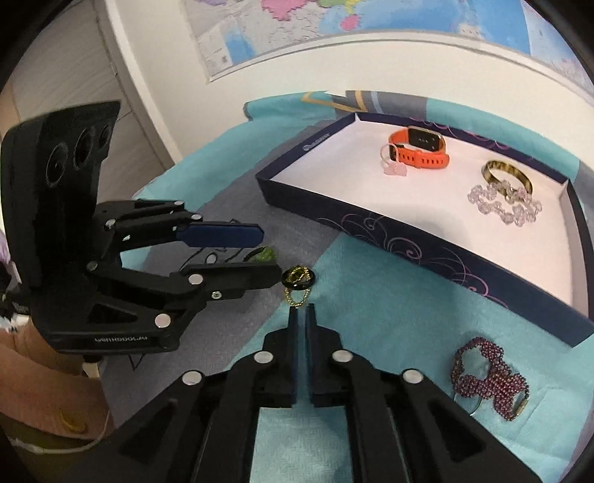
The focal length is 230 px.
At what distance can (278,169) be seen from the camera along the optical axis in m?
0.210

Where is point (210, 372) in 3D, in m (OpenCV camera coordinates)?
(-0.056, 0.073, 0.122)

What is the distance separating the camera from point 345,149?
244mm

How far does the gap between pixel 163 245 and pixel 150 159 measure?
1237 millimetres

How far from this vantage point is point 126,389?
119mm

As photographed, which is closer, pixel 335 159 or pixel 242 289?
pixel 242 289

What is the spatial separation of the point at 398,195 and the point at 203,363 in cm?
19.6

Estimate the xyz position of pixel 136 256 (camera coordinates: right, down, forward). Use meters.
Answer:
(-0.197, 0.000, 0.224)

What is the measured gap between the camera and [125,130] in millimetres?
841

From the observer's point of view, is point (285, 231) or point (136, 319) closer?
point (136, 319)

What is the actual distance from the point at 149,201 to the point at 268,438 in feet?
0.583

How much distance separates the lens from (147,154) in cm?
101.9

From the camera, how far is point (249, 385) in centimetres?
6.1

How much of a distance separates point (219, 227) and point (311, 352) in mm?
100

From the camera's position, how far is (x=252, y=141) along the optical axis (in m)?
0.353

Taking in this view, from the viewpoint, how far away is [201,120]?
0.717 metres

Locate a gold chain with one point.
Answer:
(297, 297)

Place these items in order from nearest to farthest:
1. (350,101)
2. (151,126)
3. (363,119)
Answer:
1. (363,119)
2. (350,101)
3. (151,126)
